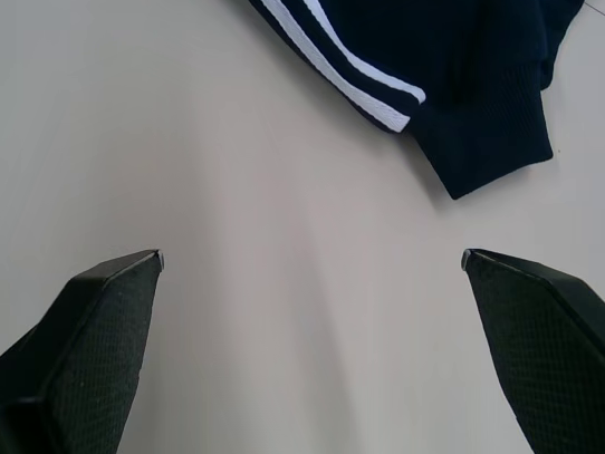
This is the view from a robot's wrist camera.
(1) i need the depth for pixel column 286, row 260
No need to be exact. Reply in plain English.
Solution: The picture puts pixel column 286, row 260 at a depth of 21 centimeters.
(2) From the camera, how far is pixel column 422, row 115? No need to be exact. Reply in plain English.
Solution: Pixel column 422, row 115 lies at roughly 22 centimeters from the camera.
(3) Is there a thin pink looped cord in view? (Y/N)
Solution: N
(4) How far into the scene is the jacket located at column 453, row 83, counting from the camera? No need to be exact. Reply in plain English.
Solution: The jacket located at column 453, row 83 appears at a camera distance of 23 centimeters.
